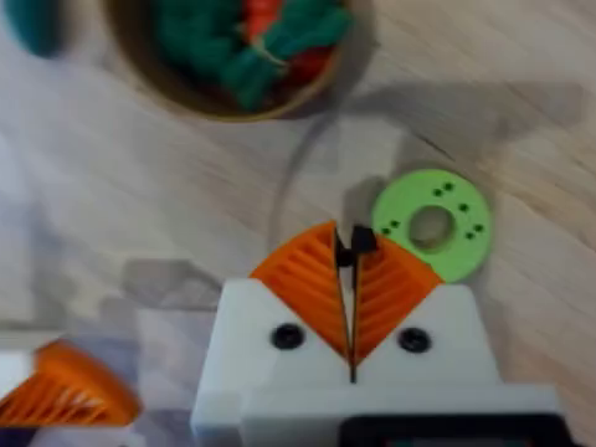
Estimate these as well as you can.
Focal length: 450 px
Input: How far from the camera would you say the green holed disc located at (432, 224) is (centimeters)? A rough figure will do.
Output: Looks like 34 cm.
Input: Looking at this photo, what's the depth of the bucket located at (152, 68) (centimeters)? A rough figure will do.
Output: The camera is 28 cm from the bucket located at (152, 68).
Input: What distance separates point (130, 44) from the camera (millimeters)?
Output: The depth is 269 mm.
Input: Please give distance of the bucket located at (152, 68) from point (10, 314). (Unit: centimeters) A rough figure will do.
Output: They're about 29 cm apart.
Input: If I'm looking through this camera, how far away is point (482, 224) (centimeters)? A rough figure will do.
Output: The camera is 32 cm from point (482, 224).
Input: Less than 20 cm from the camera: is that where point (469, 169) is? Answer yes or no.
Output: No.
